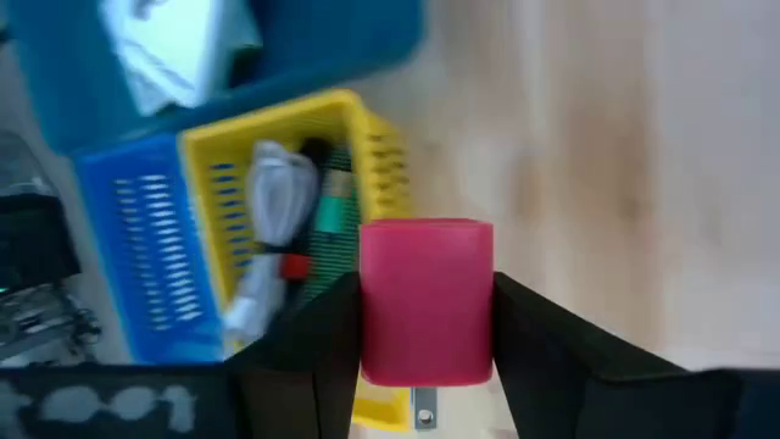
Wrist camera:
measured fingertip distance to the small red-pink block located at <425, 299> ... 1.9 cm.
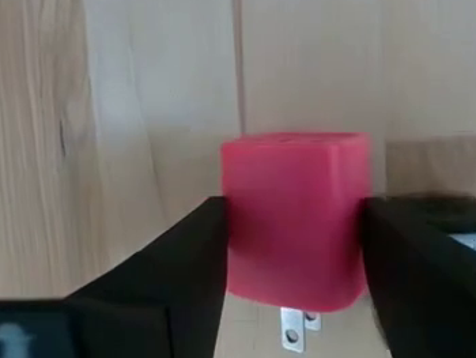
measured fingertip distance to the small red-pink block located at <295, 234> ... 1.2 cm.
